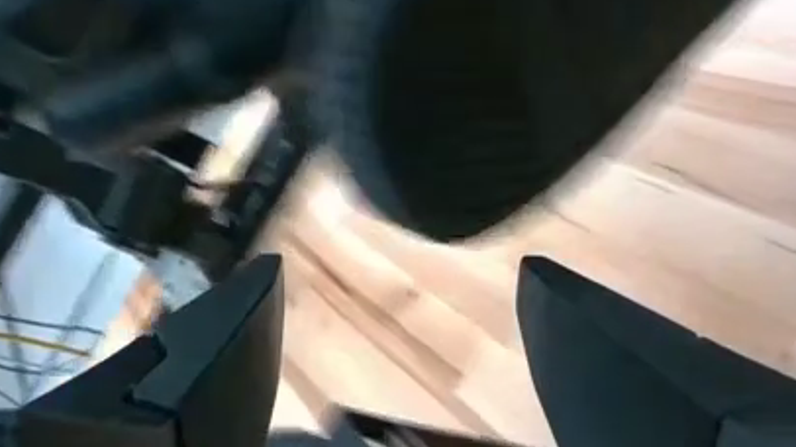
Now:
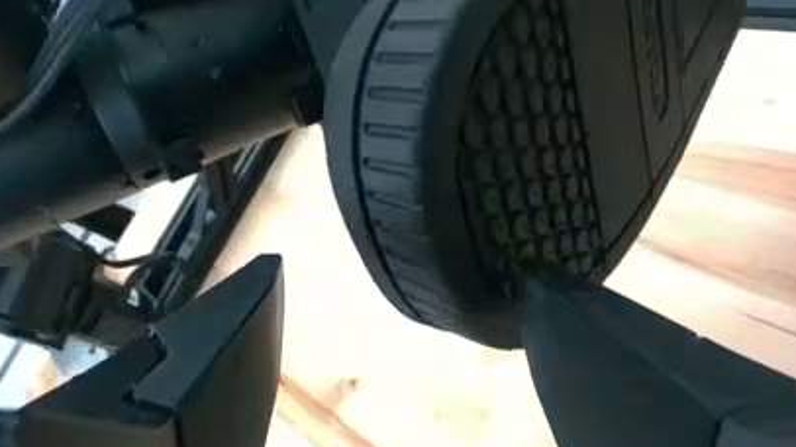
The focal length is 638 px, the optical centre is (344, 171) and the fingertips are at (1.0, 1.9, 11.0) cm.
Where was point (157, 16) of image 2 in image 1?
out of view
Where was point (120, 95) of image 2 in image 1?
[193, 38]
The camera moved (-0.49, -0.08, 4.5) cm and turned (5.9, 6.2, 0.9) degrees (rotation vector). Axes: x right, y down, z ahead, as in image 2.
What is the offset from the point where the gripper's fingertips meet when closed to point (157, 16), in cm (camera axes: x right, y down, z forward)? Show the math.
In image 1: out of view, so can't triangulate
Depth ≈ 16.5 cm
Right of the camera = (x − centre x) × depth / focal length = (157 − 344) × 16.5 / 638 = -4.8 cm
Down from the camera = (y − centre y) × depth / focal length = (16 − 171) × 16.5 / 638 = -4.0 cm
From the fingertips = (right, down, depth) − fingertips = (-4.8, -4.0, 16.5) − (1.0, 1.9, 11.0) = (-5.8, -5.9, 5.5) cm
Would the fingertips close on that exact spot? no
